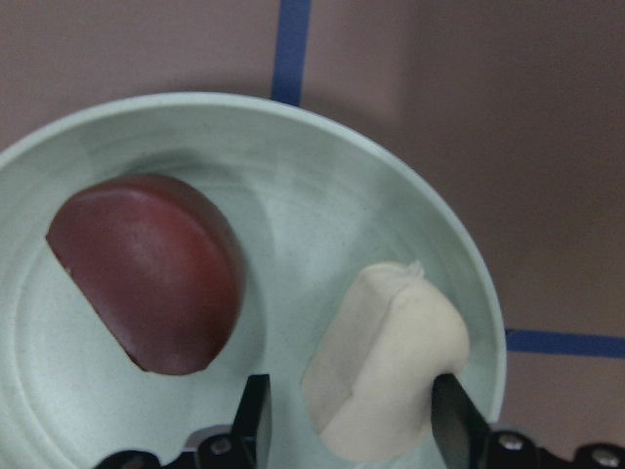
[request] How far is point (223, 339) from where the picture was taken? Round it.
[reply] Roughly 0.13 m.
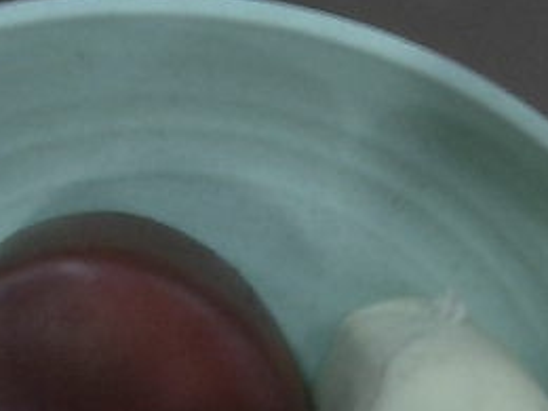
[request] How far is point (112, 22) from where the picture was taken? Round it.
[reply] Roughly 0.14 m.
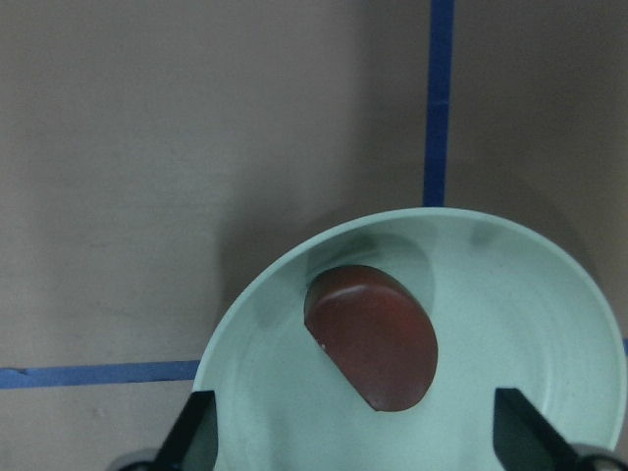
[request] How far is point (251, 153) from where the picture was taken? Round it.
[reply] Roughly 0.19 m.
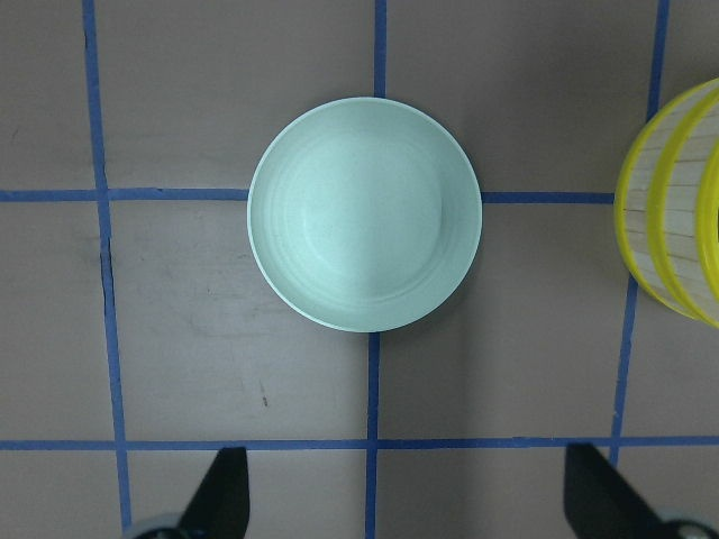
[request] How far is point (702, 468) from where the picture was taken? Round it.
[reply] Roughly 0.52 m.
